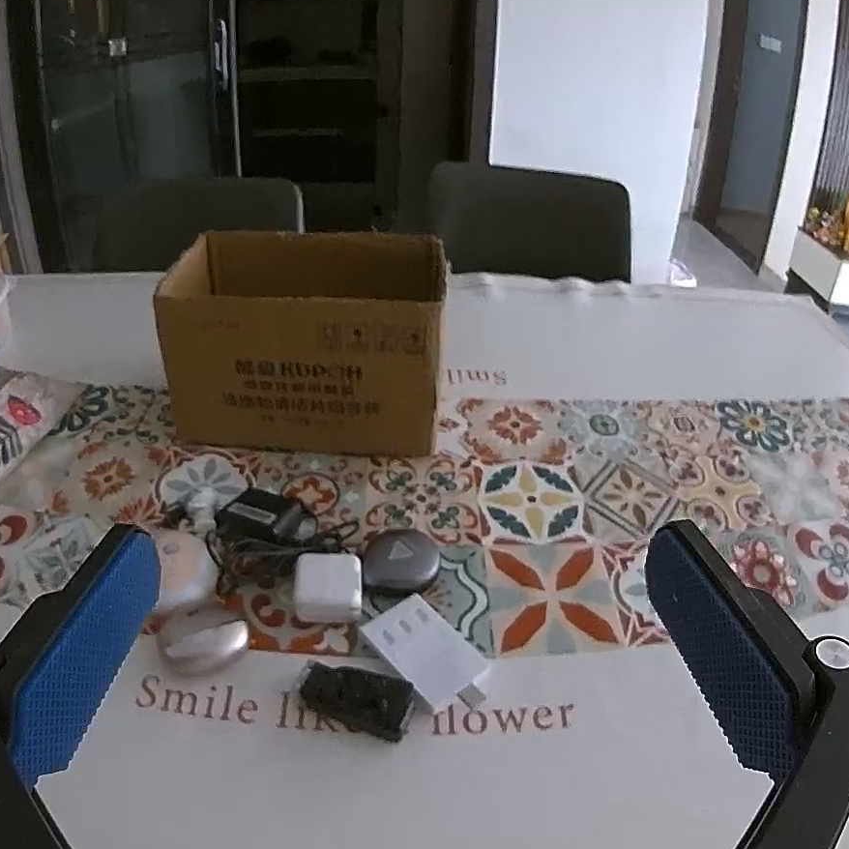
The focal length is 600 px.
Q1. Of right or left, which half of the picture contains the part of the cardboard box at 292,339?
A1. left

Q2. Should a person facing the camera turn left to look at the cardboard box at 292,339?
A2. no

